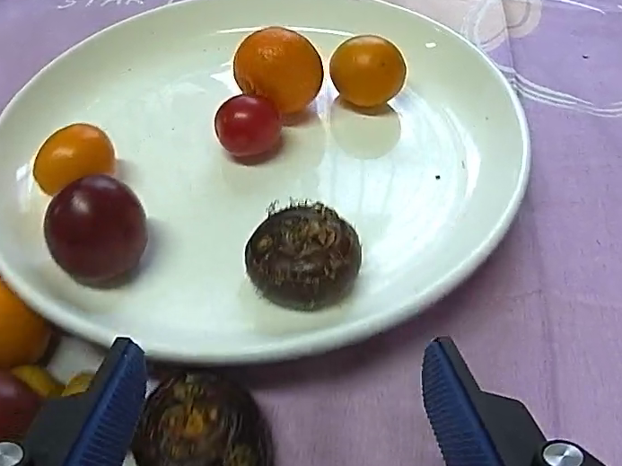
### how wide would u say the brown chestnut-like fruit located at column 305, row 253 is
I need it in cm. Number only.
4.0

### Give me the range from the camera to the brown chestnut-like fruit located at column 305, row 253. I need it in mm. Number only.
191

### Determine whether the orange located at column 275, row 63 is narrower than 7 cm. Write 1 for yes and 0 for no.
1

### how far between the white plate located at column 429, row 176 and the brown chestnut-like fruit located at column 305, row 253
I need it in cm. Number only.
8.7

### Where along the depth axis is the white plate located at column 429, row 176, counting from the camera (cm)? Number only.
24.7

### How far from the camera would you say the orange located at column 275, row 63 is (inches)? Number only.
10.1

